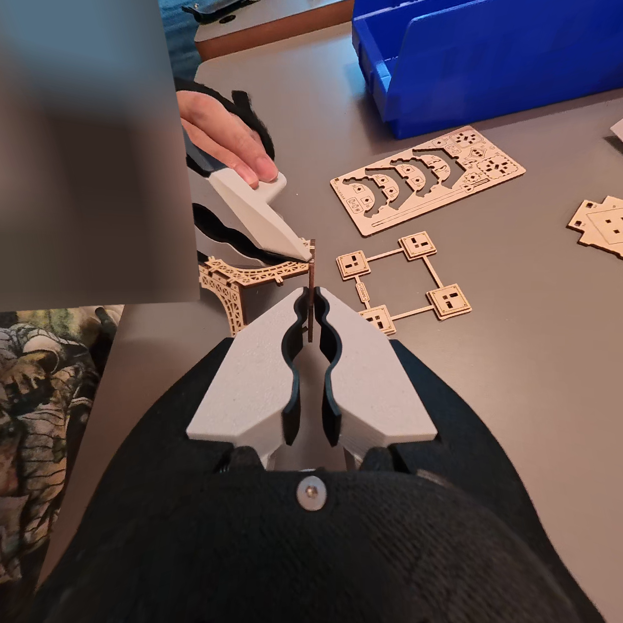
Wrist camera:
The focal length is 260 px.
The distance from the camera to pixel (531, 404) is 16.6cm.
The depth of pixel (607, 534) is 13.5cm.
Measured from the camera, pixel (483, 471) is 5.7cm away.
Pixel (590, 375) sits 16.7cm from the camera.
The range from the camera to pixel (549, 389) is 16.8cm.
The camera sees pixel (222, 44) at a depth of 49.1cm.
